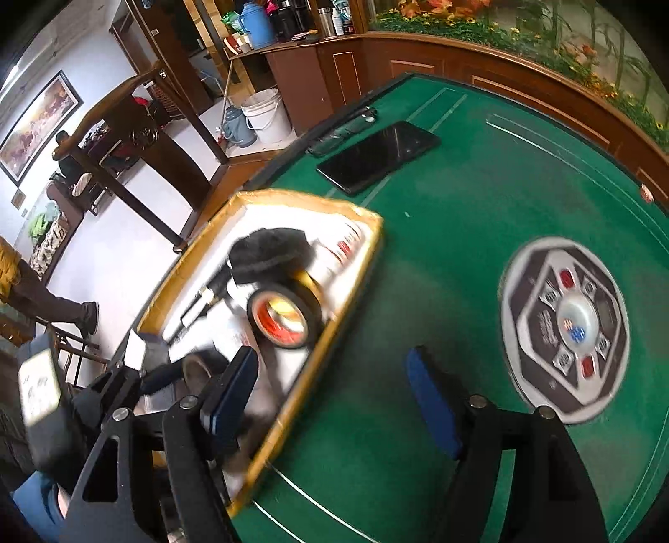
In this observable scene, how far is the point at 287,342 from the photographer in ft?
0.649

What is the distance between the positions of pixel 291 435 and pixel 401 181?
11.21 inches

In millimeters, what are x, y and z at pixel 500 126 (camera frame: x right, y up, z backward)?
(270, 253, -298)

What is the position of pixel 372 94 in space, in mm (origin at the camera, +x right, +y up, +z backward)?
(70, 348, -383)

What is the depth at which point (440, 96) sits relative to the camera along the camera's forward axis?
36.0 centimetres

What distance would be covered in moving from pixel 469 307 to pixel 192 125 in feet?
3.089

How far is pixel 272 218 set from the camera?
0.263 metres

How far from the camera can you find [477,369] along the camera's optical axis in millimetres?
178

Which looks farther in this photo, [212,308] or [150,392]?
[212,308]

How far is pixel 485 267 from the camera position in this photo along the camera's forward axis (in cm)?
21.3

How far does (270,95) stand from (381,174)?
5.874 ft

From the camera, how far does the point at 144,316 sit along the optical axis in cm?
21.5

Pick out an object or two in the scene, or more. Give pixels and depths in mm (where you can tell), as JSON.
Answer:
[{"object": "red-cored roll", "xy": [284, 313], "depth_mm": 200}, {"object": "round control panel", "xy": [565, 330]}, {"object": "black phone", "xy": [379, 157], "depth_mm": 295}, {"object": "green felt table", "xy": [460, 209], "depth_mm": 245}, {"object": "wooden chair", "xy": [138, 142], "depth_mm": 490}]

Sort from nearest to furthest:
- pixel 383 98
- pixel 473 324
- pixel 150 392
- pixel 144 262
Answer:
pixel 150 392 → pixel 473 324 → pixel 383 98 → pixel 144 262

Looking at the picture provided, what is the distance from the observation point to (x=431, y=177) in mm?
272

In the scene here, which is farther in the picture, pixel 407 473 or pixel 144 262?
pixel 144 262

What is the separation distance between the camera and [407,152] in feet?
0.951

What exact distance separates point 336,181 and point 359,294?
0.152 m
